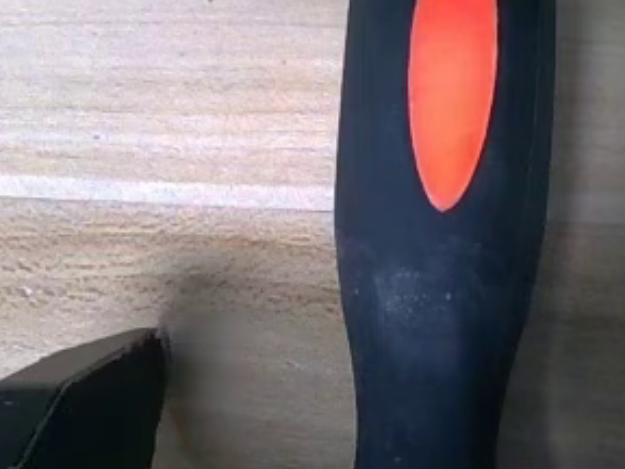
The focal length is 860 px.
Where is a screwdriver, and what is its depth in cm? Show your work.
Position in the image: (439, 233)
Edges: (341, 306), (525, 319)
Apparent span = √((525 − 341)² + (319 − 306)²) = 184 px
Real span ≈ 2.0 cm
Depth = focal length × real span ÷ apparent span = 860 × 2.0 ÷ 184 = 9.3 cm
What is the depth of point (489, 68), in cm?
8.9
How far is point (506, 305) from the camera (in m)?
0.089
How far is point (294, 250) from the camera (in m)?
0.106
